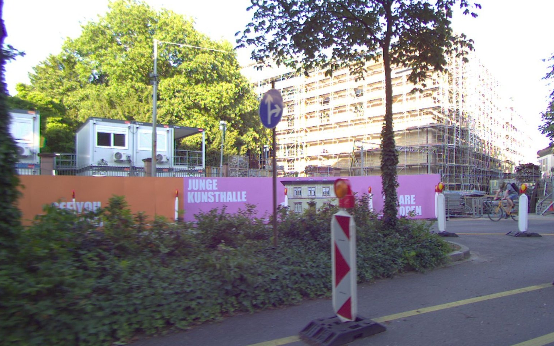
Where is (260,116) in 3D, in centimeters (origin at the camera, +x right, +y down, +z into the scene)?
(-25, -85, 559)

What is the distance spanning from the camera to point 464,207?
18.5 metres

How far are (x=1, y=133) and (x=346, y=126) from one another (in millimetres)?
46501

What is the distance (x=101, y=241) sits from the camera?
4.76 m

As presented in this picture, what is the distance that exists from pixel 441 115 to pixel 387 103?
4176cm

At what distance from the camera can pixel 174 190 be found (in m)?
14.0

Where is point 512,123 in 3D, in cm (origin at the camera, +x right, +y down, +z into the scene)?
(4914, -986, 7467)

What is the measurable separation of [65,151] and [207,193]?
2174 centimetres

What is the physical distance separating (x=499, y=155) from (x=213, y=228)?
65215 millimetres

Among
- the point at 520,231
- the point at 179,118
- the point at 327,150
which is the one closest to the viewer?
the point at 520,231

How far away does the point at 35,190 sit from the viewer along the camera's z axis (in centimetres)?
1199

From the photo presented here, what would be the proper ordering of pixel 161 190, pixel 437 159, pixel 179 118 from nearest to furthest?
pixel 161 190 → pixel 179 118 → pixel 437 159

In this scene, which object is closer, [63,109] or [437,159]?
[63,109]

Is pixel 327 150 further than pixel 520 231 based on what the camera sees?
Yes

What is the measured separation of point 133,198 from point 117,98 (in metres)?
25.8

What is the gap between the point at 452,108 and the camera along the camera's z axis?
38160mm

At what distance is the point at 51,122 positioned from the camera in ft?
88.5

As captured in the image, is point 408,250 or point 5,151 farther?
point 408,250

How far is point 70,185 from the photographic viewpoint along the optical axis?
12.6 metres

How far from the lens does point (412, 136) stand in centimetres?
4193

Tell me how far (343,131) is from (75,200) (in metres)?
40.0

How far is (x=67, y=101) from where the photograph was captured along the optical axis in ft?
115

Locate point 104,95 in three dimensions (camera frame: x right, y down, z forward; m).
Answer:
(-15.82, -6.82, 32.90)
